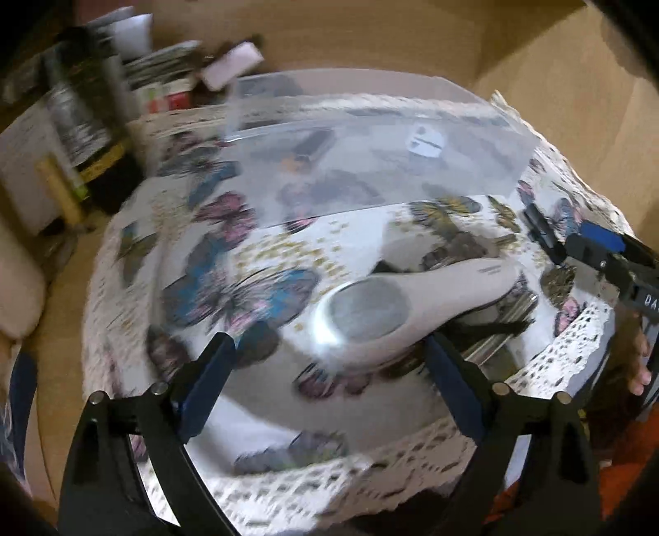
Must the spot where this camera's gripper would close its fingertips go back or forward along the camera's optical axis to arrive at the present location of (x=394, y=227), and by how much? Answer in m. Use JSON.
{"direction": "forward", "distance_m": 0.044}

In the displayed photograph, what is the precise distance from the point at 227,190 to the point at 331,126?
11.2 cm

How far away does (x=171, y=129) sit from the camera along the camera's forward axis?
0.215 meters

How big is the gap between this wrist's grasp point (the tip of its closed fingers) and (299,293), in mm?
29

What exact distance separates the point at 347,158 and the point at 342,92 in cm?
17.3

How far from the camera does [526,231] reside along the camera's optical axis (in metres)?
0.183

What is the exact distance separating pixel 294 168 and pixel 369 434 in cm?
14.6

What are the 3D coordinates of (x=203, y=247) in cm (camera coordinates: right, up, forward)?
(-8.6, 1.3, 15.8)

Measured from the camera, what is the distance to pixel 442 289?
11.5 cm

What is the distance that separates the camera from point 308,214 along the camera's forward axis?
0.173 metres

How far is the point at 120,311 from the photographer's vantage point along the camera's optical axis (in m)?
0.122

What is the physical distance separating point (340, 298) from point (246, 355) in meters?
0.060

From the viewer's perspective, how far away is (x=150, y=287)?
0.136m

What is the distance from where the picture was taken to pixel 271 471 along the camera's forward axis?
8.7 cm

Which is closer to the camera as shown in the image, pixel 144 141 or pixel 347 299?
pixel 347 299

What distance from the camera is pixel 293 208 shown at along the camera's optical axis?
16.3cm

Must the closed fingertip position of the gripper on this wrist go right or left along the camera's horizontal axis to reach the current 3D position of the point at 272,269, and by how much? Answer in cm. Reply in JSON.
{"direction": "left", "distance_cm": 3.4}

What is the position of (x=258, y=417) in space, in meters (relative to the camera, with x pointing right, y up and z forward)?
(-0.034, -0.073, 0.103)

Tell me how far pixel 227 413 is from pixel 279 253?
0.100 m

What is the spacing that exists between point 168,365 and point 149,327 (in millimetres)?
26

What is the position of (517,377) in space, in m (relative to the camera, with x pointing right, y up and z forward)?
(0.114, -0.068, 0.110)

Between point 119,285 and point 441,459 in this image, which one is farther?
point 119,285

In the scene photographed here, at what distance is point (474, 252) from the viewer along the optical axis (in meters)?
0.166

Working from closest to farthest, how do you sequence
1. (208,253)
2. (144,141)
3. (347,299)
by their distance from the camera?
(347,299) < (208,253) < (144,141)

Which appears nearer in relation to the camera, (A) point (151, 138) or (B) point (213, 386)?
(B) point (213, 386)

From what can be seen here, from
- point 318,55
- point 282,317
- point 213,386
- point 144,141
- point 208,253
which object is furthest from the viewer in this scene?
point 318,55

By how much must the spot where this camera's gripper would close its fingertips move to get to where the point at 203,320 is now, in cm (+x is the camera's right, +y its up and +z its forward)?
(-7.2, 0.4, 0.0)
